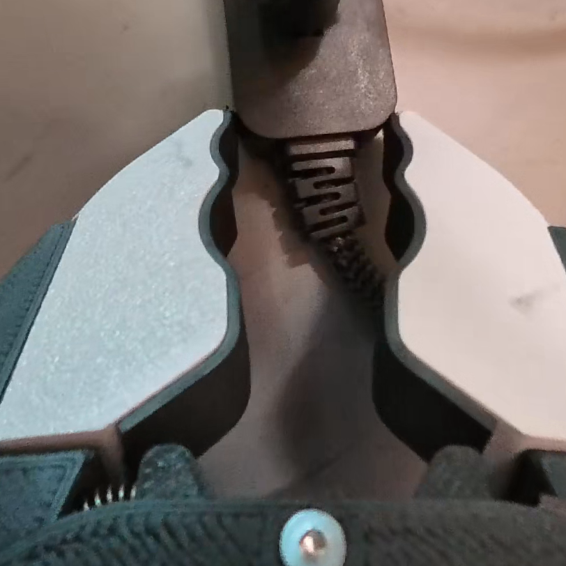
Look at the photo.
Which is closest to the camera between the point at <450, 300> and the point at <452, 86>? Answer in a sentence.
From the camera's viewpoint, the closer of the point at <450, 300> and the point at <452, 86> is the point at <450, 300>.

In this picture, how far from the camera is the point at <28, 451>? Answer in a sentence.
From the viewpoint of this photo, the point at <28, 451> is 2.7 inches away.

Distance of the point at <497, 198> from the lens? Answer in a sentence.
From the viewpoint of this photo, the point at <497, 198> is 3.8 inches away.

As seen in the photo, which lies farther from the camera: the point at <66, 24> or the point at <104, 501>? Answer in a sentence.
Of the point at <66, 24> and the point at <104, 501>, the camera is farther from the point at <66, 24>.

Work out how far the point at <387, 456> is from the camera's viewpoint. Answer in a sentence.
In camera coordinates, the point at <387, 456> has a depth of 5.7 inches.

